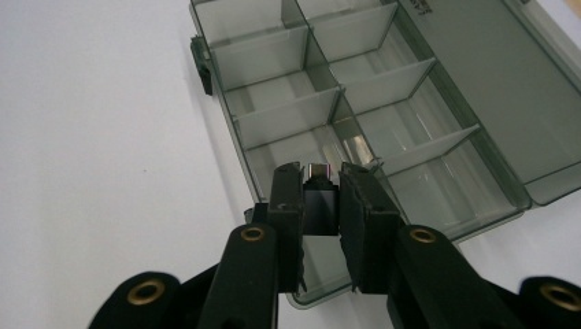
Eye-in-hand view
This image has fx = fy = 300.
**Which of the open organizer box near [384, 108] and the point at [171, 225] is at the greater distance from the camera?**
the open organizer box near [384, 108]

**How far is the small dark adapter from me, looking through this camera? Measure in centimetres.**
about 9.2 cm

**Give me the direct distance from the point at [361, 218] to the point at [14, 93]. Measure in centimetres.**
about 25.8 cm

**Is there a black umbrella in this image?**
no

